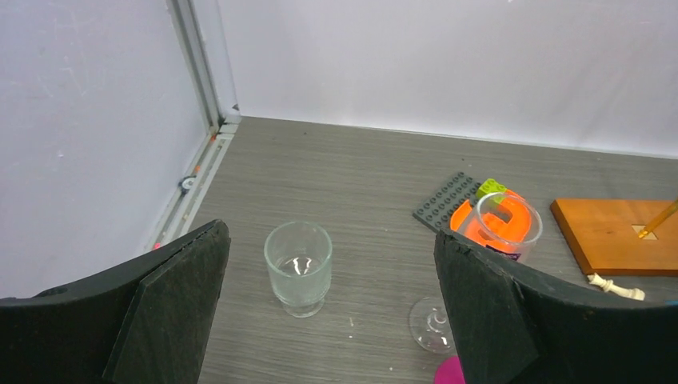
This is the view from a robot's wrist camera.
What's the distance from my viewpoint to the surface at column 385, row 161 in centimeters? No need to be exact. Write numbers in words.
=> sixty centimetres
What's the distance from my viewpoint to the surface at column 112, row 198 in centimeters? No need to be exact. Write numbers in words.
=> forty-four centimetres
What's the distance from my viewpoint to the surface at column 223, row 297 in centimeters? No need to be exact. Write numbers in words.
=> forty-three centimetres
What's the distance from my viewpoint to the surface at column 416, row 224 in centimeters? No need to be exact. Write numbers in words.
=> fifty-one centimetres
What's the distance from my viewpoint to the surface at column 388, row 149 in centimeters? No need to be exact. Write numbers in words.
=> sixty-two centimetres
